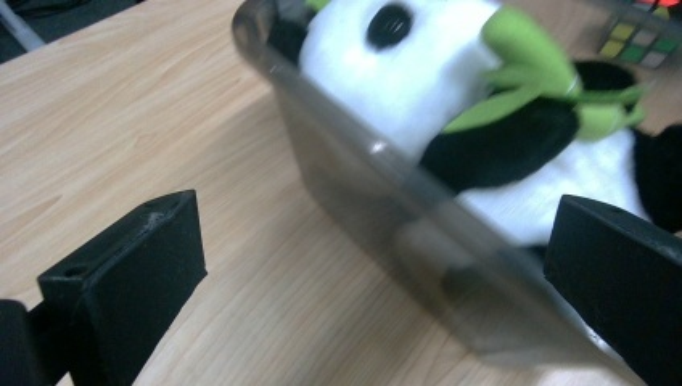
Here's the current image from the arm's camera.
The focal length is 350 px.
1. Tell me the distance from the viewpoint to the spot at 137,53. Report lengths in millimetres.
From where the picture was taken, the spot at 137,53 is about 354 millimetres away.
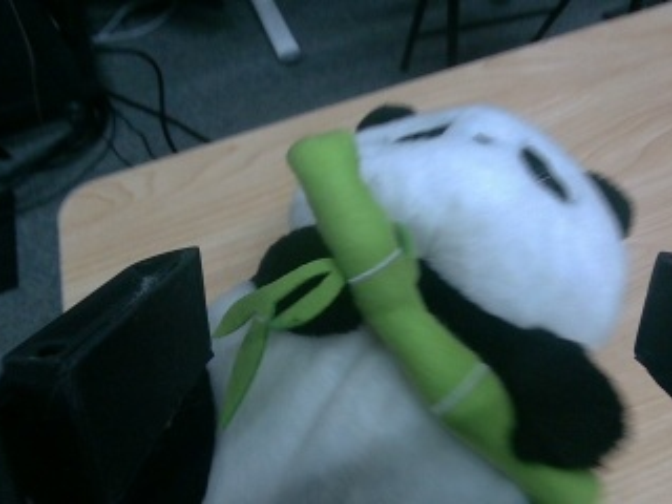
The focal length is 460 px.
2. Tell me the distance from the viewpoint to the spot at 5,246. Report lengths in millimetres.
From where the picture was taken, the spot at 5,246 is about 1165 millimetres away.
